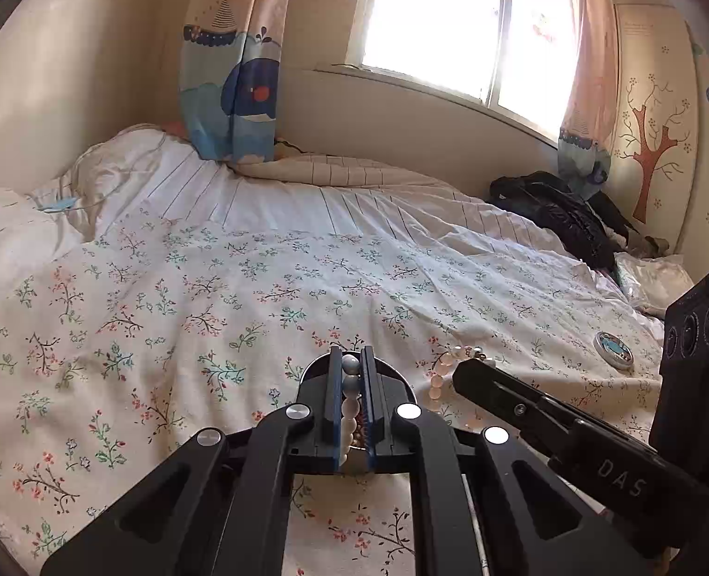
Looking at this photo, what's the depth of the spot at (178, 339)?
25.6 cm.
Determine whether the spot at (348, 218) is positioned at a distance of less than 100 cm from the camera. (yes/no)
Yes.
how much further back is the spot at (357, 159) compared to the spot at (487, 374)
83.3 cm.
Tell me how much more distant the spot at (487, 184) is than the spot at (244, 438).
106.1 cm.
